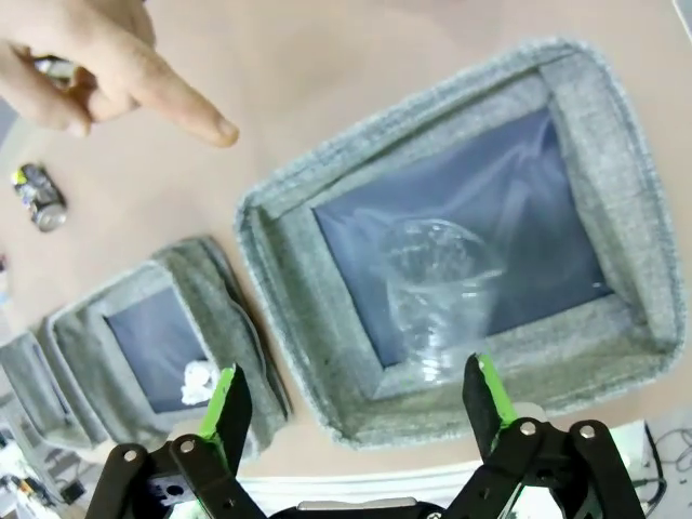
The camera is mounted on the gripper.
nearer to lens (the point at (85, 193) / the point at (404, 210)) = point at (404, 210)
depth at the point at (58, 482) (cm) = 145.0
the point at (359, 285) z distance from camera (cm) = 34.2
estimated 3D distance, the point at (359, 285) to the point at (58, 482) (cm) = 216.5
farthest of the point at (384, 394) and the point at (561, 233) = point at (384, 394)
